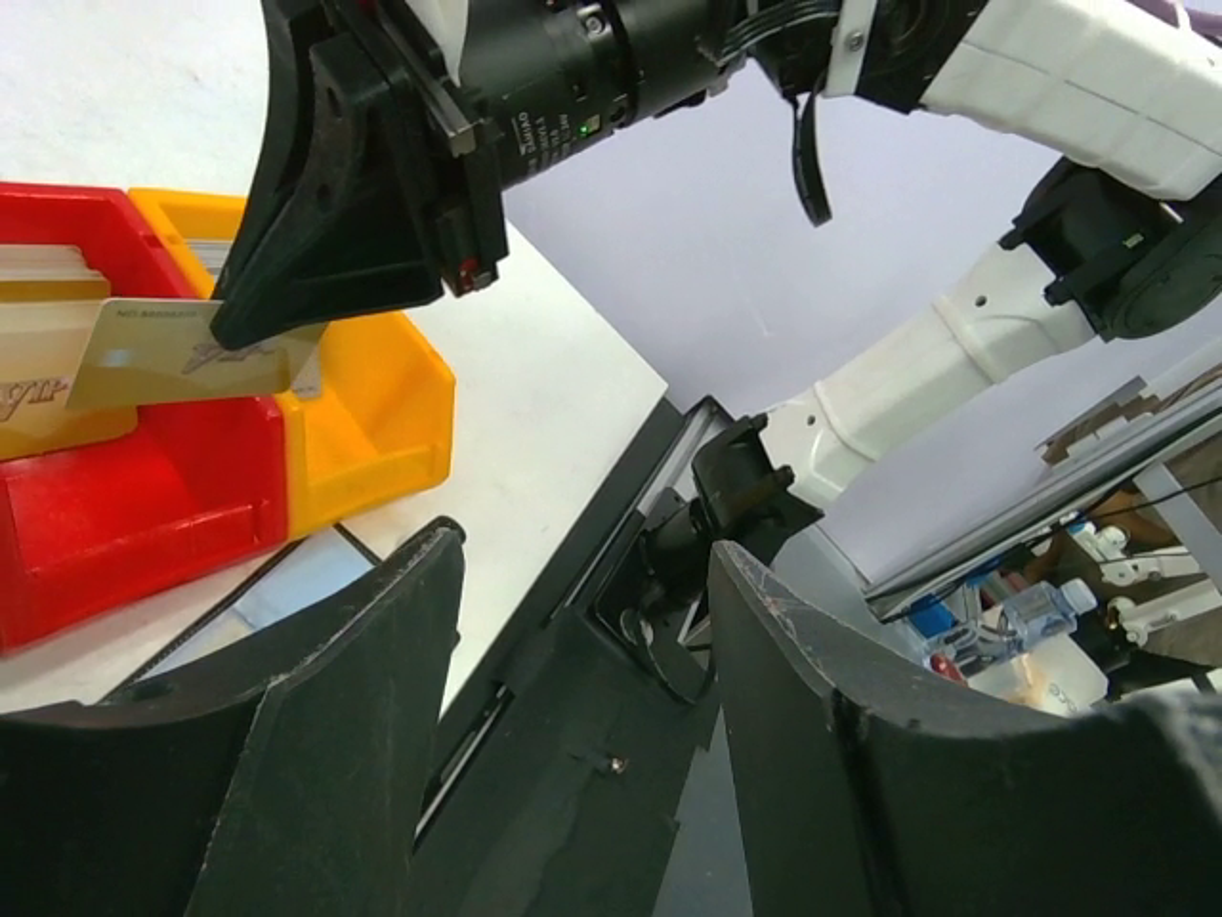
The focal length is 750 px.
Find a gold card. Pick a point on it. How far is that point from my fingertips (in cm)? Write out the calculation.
Where the fingertips would meet: at (581, 554), depth ≈ 14.9 cm
Gold card: at (149, 352), depth ≈ 25.1 cm
Ahead = object depth - fingertip depth = 25.1 - 14.9 = 10.2 cm
Right of the fingertips ≈ -14.9 cm
Down from the fingertips ≈ -5.6 cm
Distance = √(ahead² + right² + down²) = √(10.2² + (-14.9)² + (-5.6)²) = 18.9 cm
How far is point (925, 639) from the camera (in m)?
0.879
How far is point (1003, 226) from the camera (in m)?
0.677
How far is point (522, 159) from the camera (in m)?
0.236
